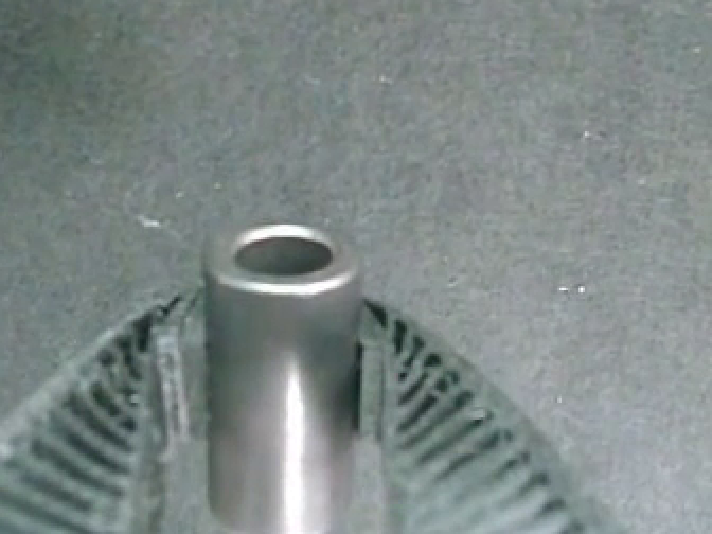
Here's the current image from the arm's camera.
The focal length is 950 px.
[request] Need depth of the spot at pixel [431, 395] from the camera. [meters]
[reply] 0.113 meters
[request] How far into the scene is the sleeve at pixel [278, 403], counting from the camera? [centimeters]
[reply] 12.3 centimeters
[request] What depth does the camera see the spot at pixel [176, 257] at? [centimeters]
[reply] 20.0 centimeters
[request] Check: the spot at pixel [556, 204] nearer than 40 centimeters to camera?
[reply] yes
